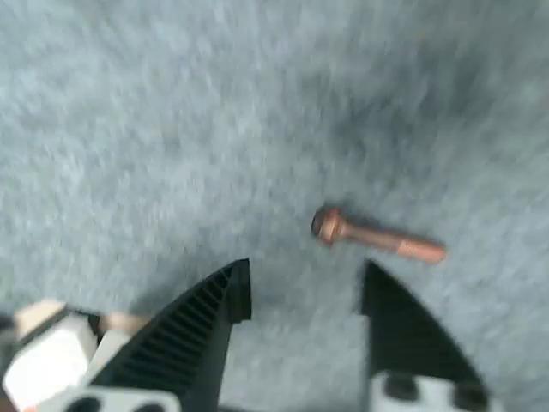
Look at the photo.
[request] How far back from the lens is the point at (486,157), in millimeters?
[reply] Roughly 191 millimeters.
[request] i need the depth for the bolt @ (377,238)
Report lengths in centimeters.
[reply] Roughly 19.7 centimeters.
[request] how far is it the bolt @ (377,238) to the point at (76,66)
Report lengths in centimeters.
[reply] Roughly 16.0 centimeters.
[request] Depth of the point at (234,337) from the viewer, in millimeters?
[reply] Roughly 232 millimeters.
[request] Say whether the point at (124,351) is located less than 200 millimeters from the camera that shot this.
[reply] Yes.
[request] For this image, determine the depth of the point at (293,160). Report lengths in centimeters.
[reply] Roughly 18.7 centimeters.
